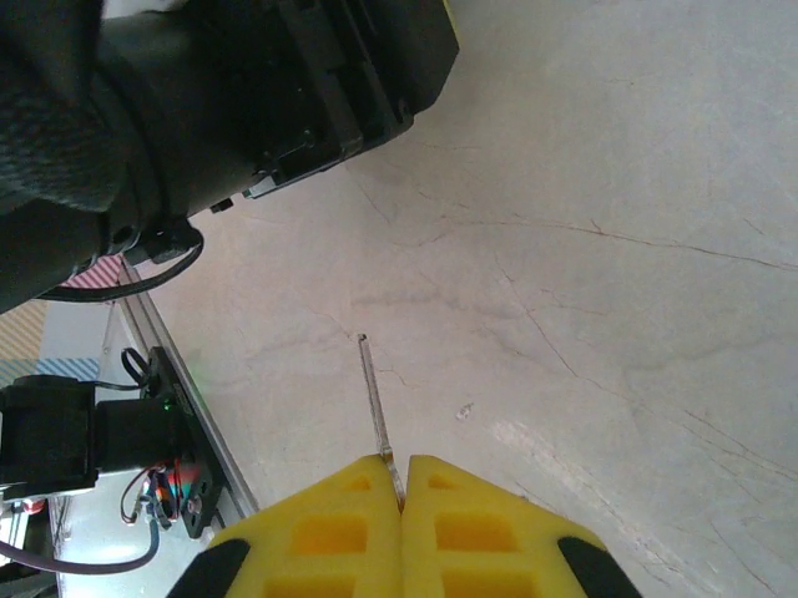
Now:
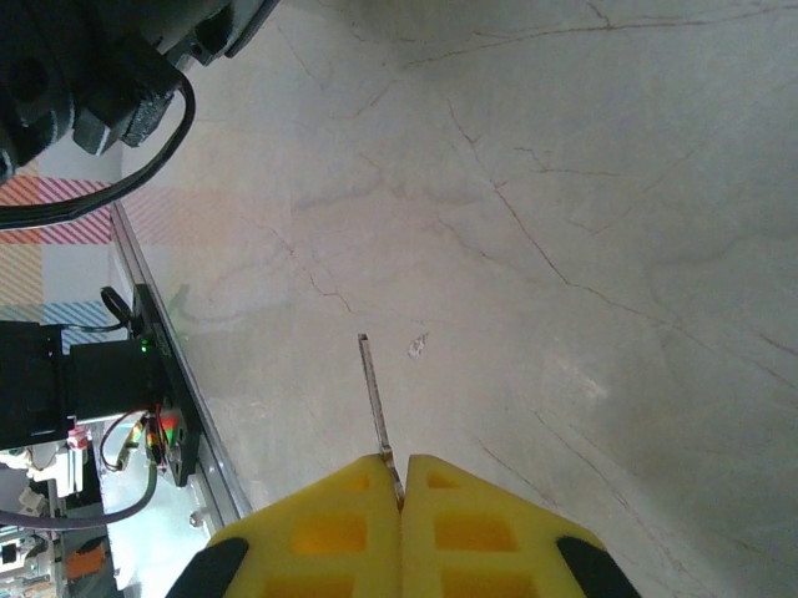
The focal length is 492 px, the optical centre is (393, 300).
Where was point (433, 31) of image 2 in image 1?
[484, 206]
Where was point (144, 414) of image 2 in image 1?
[158, 469]
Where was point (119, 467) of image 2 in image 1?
[132, 519]
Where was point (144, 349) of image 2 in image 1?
[166, 407]
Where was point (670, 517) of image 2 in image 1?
[639, 518]
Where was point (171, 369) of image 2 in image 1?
[194, 427]
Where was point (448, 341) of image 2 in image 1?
[489, 409]
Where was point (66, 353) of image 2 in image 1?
[96, 408]
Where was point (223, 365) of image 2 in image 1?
[260, 424]
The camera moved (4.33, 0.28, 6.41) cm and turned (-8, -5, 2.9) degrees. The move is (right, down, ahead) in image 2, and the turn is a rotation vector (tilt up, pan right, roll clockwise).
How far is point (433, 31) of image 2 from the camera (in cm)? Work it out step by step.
In image 1: (484, 206)
Lens distortion: small
Without the rotation = (484, 206) rotated by (8, 5, -2.9) degrees = (527, 124)
Disparity in x = 527 - 433 = 94 px
Pixels from centre = 527 - 393 = 134 px
Depth = (focal length * move right - pixels from centre * move ahead) / disparity = (492 * 4.33 - 134 * 6.41) / 94 = (2130.36 - 858.94) / 94 = 1271.42 / 94 = 13.5 cm
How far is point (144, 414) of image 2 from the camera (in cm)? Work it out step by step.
In image 1: (158, 469)
Lens distortion: small
Without the rotation = (158, 469) rotated by (8, 5, -2.9) degrees = (223, 400)
Disparity in x = 223 - 144 = 79 px
Pixels from centre = 223 - 393 = -170 px
Depth = (focal length * move right - pixels from centre * move ahead) / disparity = (492 * 4.33 - (-170) * 6.41) / 79 = (2130.36 - (-1089.7)) / 79 = 3220.06 / 79 = 40.8 cm
